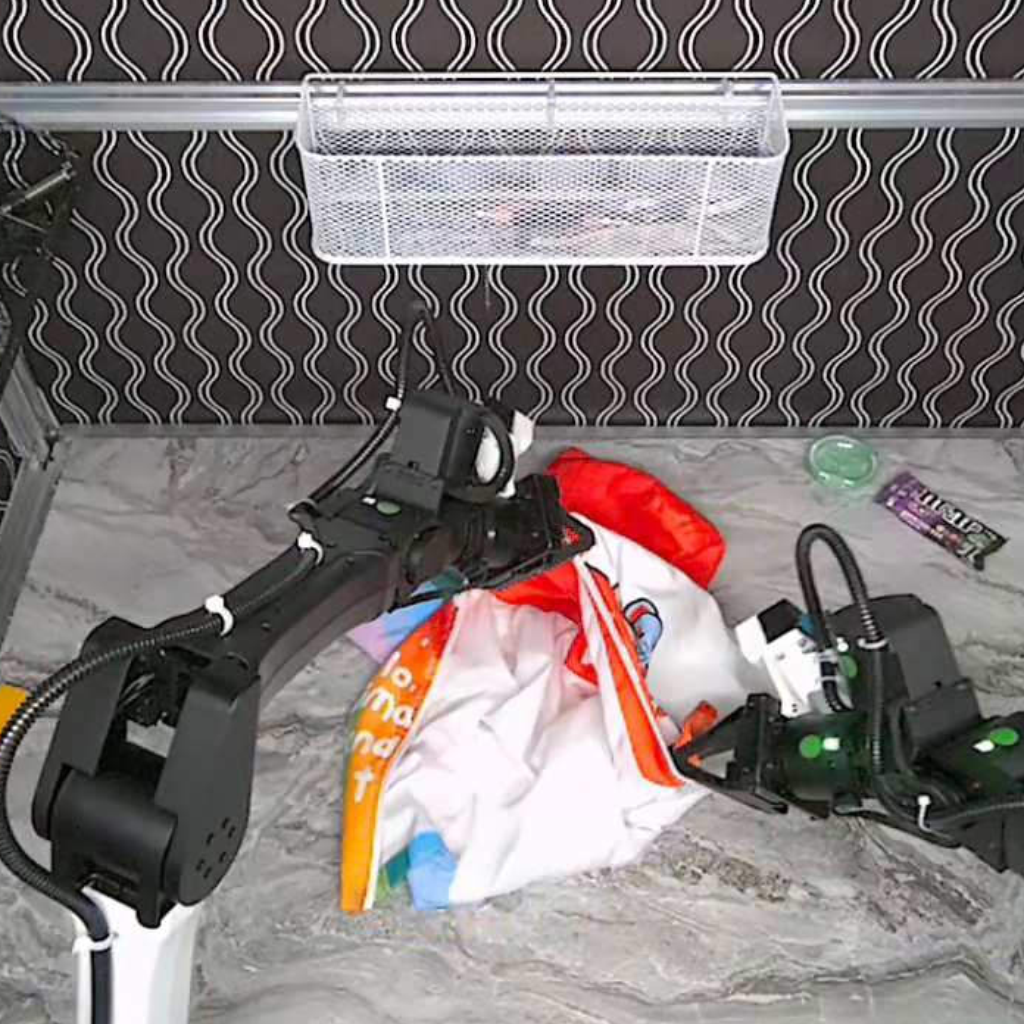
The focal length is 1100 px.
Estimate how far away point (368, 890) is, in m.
0.889
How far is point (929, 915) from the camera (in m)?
0.889
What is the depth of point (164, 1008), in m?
0.613
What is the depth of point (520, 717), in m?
0.927
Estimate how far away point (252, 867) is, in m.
0.920
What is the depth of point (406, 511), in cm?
73.4
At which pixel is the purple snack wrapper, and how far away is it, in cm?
(904, 493), 115.0 cm
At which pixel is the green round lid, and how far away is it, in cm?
(848, 470), 117.8 cm
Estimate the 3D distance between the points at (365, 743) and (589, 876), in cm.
22.0
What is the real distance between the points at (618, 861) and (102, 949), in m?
0.456
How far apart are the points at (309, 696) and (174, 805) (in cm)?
48.4
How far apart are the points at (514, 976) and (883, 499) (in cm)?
62.4
